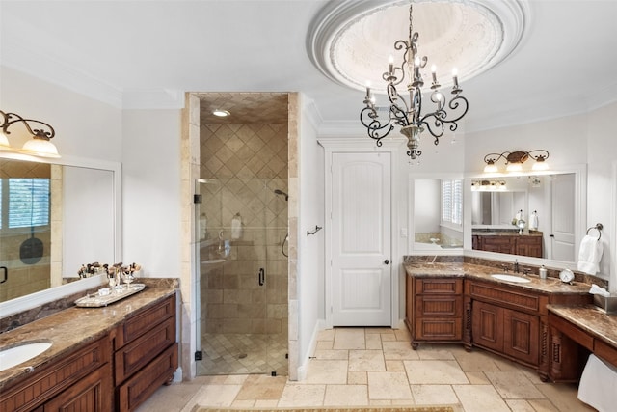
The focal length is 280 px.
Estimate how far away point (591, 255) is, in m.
2.48
